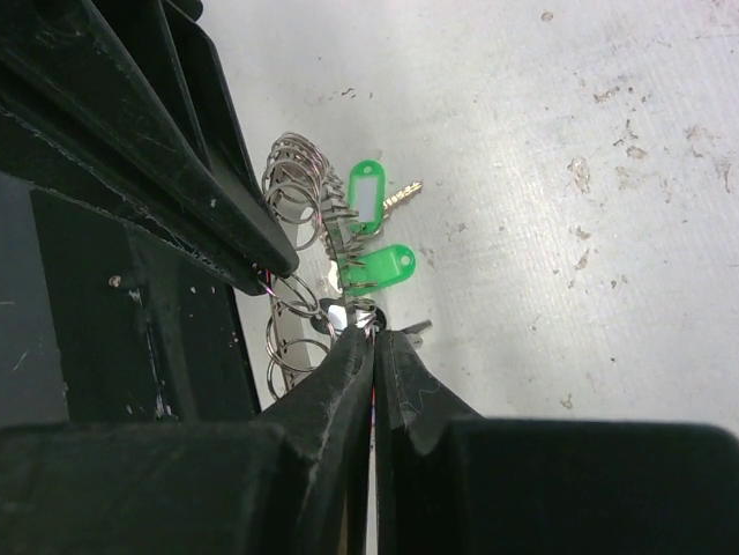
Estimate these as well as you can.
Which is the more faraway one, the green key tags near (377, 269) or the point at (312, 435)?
the green key tags near (377, 269)
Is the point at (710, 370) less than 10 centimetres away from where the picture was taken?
nope
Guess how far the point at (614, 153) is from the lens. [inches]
about 11.1 inches
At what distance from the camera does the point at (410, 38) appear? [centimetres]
about 31.9 centimetres
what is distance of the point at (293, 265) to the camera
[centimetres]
about 14.2 centimetres
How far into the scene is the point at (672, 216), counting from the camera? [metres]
about 0.272 metres
